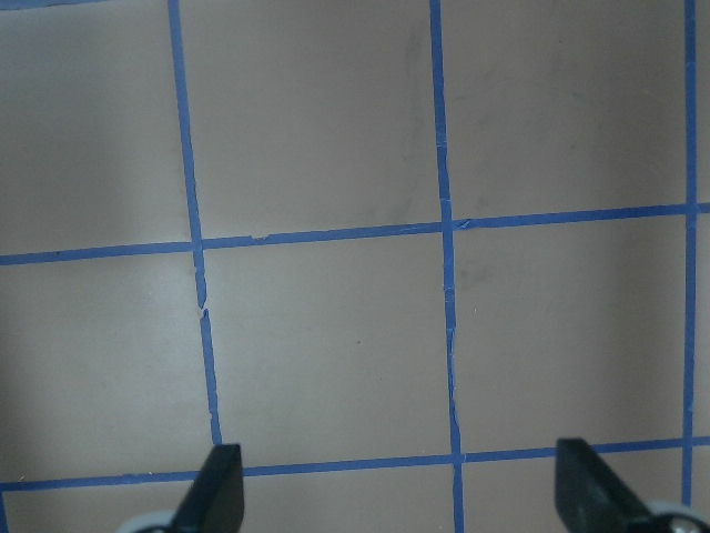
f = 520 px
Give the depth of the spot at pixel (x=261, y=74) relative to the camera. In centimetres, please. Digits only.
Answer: 48.1
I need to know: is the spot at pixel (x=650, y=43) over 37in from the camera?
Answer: no
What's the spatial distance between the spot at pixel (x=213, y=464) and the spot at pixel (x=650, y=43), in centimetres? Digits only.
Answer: 53.1
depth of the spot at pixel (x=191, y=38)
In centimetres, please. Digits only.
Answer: 47.7
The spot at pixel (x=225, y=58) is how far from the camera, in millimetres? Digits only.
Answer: 479
